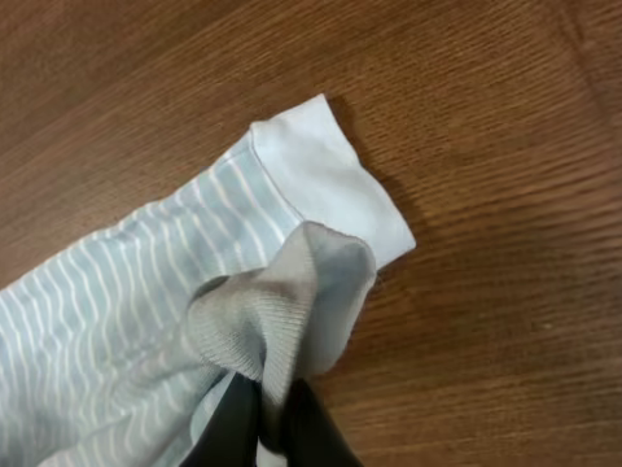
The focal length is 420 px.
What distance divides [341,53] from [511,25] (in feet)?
0.197

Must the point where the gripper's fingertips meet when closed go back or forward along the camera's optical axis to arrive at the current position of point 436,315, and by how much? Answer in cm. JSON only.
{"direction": "forward", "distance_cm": 6.0}

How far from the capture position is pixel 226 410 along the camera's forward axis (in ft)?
0.229

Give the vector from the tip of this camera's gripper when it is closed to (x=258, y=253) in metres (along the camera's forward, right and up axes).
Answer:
(0.079, -0.014, 0.026)

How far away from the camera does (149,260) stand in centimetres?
18.9

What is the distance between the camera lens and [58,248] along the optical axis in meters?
0.213

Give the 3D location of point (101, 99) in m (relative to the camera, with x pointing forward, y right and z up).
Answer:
(0.207, -0.108, 0.069)

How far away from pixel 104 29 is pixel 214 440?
0.221 meters

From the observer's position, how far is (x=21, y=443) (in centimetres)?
21.4

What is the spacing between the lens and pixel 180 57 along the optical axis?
0.192m

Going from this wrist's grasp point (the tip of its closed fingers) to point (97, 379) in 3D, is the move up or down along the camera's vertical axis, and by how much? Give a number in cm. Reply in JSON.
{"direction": "down", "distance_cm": 3.6}

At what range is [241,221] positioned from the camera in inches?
6.83

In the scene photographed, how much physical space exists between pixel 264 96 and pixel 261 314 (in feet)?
0.385

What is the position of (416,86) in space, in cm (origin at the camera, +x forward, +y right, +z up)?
(15.9, 3.9, 5.5)

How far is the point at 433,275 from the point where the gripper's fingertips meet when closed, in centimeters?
8.2

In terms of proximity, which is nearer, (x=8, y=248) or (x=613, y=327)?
(x=613, y=327)

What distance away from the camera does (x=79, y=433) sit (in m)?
0.202

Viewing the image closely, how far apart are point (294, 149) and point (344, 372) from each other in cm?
8.8

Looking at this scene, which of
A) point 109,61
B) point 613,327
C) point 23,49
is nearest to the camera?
point 613,327

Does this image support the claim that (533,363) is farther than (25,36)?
No

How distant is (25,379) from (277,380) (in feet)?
0.666

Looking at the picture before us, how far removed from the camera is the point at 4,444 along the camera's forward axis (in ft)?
0.711

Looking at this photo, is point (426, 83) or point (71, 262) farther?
point (71, 262)

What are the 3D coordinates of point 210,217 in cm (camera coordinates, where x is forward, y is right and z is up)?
(17.6, -4.3, 0.7)

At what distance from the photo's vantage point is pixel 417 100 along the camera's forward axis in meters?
0.159

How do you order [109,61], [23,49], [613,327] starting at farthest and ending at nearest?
[23,49] > [109,61] > [613,327]

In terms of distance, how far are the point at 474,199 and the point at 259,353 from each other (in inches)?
3.90
